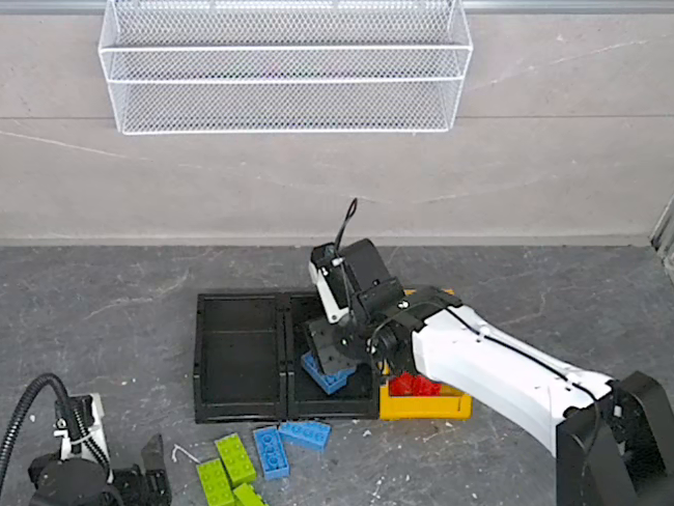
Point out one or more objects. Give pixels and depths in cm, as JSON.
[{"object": "green lego brick", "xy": [236, 462], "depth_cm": 96.1}, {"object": "green lego brick", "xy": [220, 496], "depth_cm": 93.4}, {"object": "white wire basket", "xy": [335, 75], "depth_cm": 95.8}]
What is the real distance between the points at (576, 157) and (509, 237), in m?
0.175
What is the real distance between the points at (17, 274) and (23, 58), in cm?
34.2
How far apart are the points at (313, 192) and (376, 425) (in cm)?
39.3
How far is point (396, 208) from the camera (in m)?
1.216
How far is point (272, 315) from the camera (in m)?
1.148
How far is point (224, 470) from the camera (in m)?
0.955
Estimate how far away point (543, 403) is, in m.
0.584
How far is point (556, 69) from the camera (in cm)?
103.2
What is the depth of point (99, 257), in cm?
122.0
